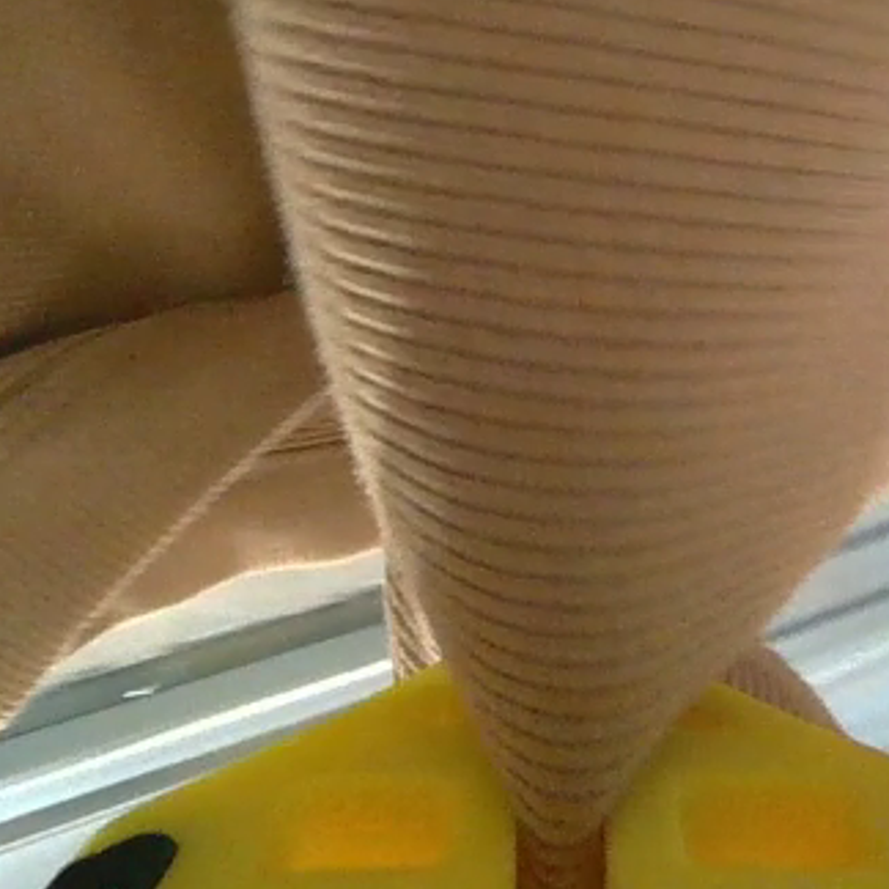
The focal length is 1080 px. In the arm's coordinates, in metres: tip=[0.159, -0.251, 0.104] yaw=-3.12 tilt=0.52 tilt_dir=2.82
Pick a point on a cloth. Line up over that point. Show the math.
Cloth: at (681, 31)
Going straight down, the gripper lands at: (304, 305)
Error right in the image ≈ 0.006 m
Error up in the image ≈ 0.061 m
Image right, in the arm's axes = (cos(yaw), sin(yaw)) = (cos(-3.12), sin(-3.12)) = (-1.000, -0.022)
Image up, in the arm's axes = (-sin(yaw), cos(yaw)) = (0.022, -1.000)
Move = error right × image right + error up × image up = 0.006 × (-1.000, -0.022) + 0.061 × (0.022, -1.000) = (-0.005, -0.061) m
Goal = tip + move = (0.159, -0.251) + (-0.005, -0.061) = (0.154, -0.312) m
Distance to move = √((-0.005)² + (-0.061)²) = 0.061 m
Lined up before the move (within 0.02 m)? 0.061 ≥ 0.02, so no
